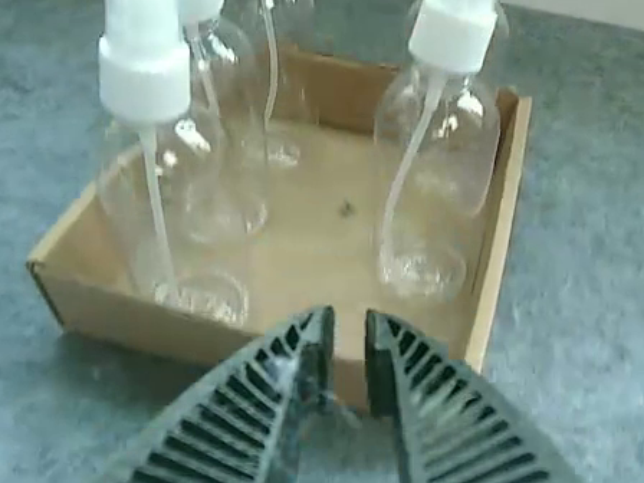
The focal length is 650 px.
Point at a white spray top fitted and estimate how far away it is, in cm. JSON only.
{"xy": [144, 65], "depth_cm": 16.1}
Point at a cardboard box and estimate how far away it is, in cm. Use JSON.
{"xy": [314, 255], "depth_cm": 27.2}
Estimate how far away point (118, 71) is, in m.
0.162
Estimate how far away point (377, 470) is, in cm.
21.3
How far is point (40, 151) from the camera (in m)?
0.309
